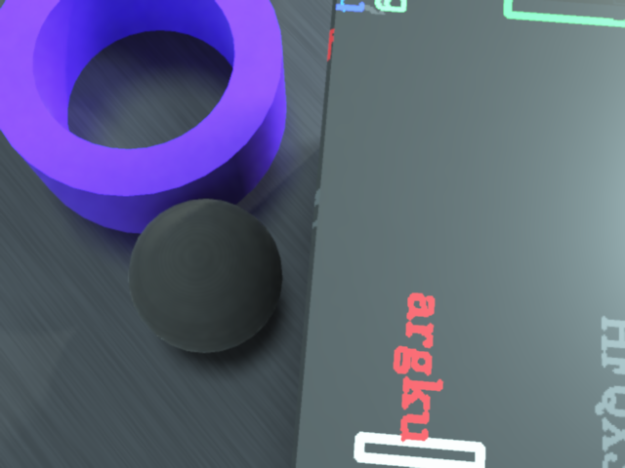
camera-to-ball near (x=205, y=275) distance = 0.300 m
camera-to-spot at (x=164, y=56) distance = 0.386 m
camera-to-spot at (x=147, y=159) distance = 0.321 m
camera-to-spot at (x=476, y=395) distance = 0.145 m
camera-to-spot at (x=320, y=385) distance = 0.146 m
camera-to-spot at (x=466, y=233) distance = 0.153 m
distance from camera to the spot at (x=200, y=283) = 0.300 m
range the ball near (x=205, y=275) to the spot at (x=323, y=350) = 0.157 m
